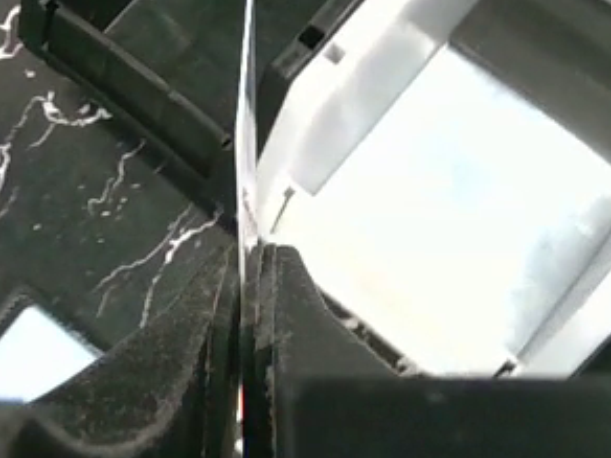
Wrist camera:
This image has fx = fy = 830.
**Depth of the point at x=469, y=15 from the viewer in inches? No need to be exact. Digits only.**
14

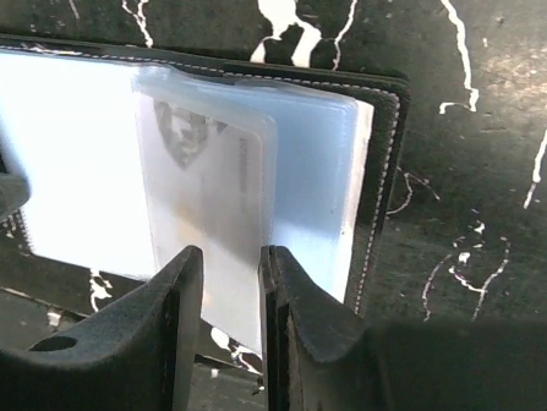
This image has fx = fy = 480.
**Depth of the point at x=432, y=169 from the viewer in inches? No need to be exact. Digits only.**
6

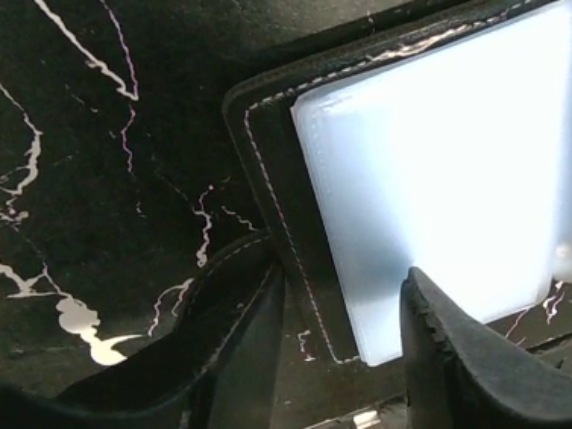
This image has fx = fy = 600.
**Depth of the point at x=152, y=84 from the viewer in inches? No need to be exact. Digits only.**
4

